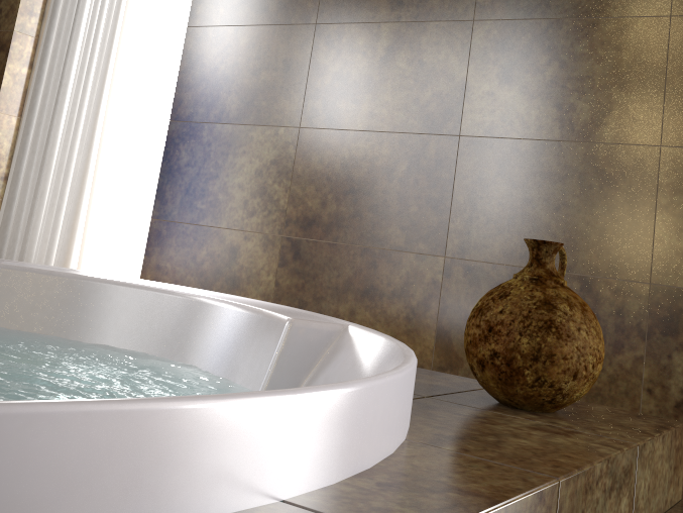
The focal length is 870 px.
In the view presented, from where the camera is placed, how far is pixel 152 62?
13.3 ft

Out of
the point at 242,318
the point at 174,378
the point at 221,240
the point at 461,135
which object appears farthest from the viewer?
the point at 221,240

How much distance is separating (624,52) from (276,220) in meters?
1.23

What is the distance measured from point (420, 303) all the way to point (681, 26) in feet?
3.51

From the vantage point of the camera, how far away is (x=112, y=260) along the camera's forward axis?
13.3 feet

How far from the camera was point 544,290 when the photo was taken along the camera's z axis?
142 centimetres

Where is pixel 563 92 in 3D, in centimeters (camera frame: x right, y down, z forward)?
(62, -45, 238)

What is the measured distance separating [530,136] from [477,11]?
43cm

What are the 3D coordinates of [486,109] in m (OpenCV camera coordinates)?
(0.43, -0.43, 2.51)

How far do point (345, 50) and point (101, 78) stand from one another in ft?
3.50

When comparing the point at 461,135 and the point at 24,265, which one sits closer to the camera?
the point at 24,265

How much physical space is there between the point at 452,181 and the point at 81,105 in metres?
1.61

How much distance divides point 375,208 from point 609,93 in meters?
0.79

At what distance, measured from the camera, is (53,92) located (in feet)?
11.4

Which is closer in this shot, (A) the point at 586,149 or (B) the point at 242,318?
(B) the point at 242,318

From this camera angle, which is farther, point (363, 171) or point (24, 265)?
point (363, 171)

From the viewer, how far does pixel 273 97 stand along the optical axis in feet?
9.65

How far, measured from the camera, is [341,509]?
77 cm

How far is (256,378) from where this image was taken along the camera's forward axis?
5.22ft

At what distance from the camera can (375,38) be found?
2735 millimetres

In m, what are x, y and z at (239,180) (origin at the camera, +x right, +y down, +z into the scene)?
(-0.34, -0.26, 2.99)

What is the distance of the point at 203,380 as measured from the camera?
1.65 m

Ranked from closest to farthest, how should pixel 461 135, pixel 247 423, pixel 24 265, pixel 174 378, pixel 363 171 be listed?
1. pixel 247 423
2. pixel 174 378
3. pixel 24 265
4. pixel 461 135
5. pixel 363 171
